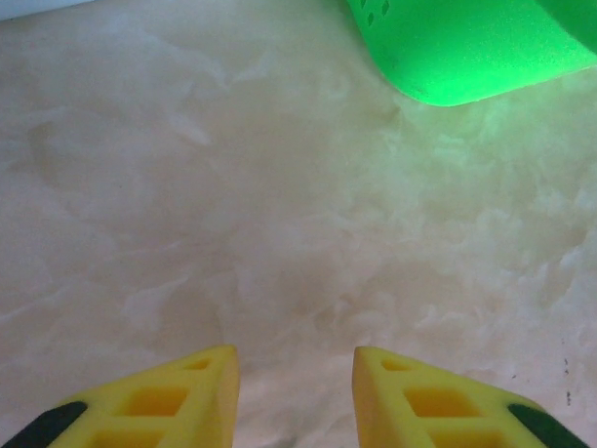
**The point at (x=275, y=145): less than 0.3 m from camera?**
yes

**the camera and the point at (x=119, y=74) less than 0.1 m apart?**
no

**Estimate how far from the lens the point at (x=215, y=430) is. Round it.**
0.07 m

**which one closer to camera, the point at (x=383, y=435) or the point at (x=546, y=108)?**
the point at (x=383, y=435)

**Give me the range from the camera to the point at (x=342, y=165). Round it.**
0.16 m

